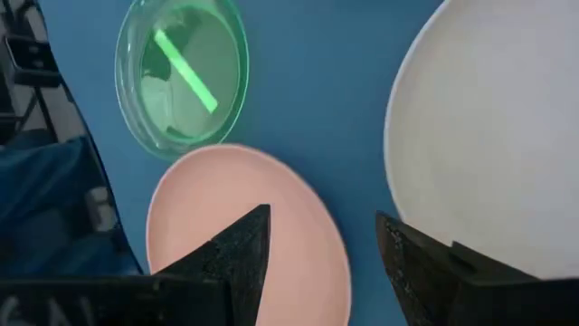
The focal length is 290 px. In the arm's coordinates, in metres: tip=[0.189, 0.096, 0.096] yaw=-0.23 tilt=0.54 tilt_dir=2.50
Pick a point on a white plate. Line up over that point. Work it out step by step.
White plate: at (481, 132)
Spot straight below the gripper: (383, 169)
Offset right in the picture ≈ 0.057 m
Offset up in the picture ≈ 0.029 m
Picture right, in the arm's axes = (cos(yaw), sin(yaw)) = (cos(-0.23), sin(-0.23)) = (0.974, -0.228)
Picture up, in the arm's axes = (-sin(yaw), cos(yaw)) = (0.228, 0.974)
Move = offset right × picture right + offset up × picture up = 0.057 × (0.974, -0.228) + 0.029 × (0.228, 0.974) = (0.062, 0.015) m
New position = tip + move = (0.189, 0.096) + (0.062, 0.015) = (0.251, 0.111) m
Distance to move = √(0.062² + 0.015²) = 0.064 m
Lined up before the move (within 0.02 m)? 0.064 ≥ 0.02, so no
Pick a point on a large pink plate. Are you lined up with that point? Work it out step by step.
Large pink plate: at (226, 177)
Spot straight below the gripper: (383, 169)
Offset right in the picture ≈ -0.136 m
Offset up in the picture ≈ -0.017 m
Picture right, in the arm's axes = (cos(yaw), sin(yaw)) = (cos(-0.23), sin(-0.23)) = (0.974, -0.228)
Picture up, in the arm's axes = (-sin(yaw), cos(yaw)) = (0.228, 0.974)
Move = offset right × picture right + offset up × picture up = -0.136 × (0.974, -0.228) + (-0.017) × (0.228, 0.974) = (-0.136, 0.014) m
New position = tip + move = (0.189, 0.096) + (-0.136, 0.014) = (0.053, 0.110) m
Distance to move = √((-0.136)² + 0.014²) = 0.137 m
Lined up (within 0.02 m)? 0.137 ≥ 0.02, so no
